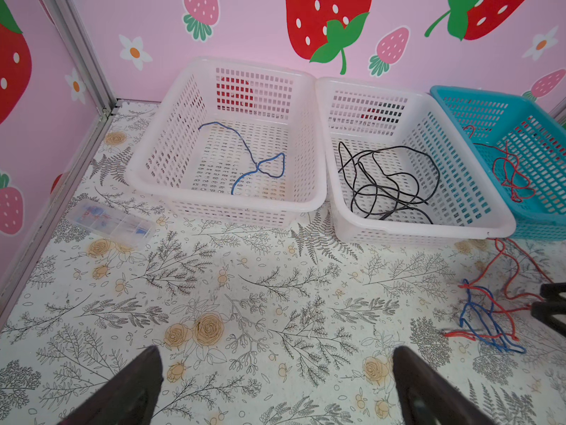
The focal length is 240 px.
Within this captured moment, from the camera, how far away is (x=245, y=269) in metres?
0.357

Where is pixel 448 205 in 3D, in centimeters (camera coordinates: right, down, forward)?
(29.2, -0.9, 42.5)

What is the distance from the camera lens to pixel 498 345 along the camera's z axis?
0.340m

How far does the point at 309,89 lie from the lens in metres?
0.494

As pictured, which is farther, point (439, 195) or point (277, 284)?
point (439, 195)

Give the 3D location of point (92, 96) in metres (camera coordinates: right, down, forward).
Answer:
(-0.431, -0.243, 0.541)

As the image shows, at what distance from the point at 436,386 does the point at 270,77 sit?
548 millimetres

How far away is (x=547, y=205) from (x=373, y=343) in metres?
0.499

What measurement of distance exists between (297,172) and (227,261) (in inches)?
7.62

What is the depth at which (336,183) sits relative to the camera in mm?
328

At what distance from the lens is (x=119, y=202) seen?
0.397m

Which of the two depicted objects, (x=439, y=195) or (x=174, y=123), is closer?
(x=174, y=123)

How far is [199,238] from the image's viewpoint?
378 millimetres

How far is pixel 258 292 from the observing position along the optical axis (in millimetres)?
341

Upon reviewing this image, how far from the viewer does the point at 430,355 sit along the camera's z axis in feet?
1.053

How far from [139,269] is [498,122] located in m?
0.838

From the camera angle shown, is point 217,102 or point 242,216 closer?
point 242,216
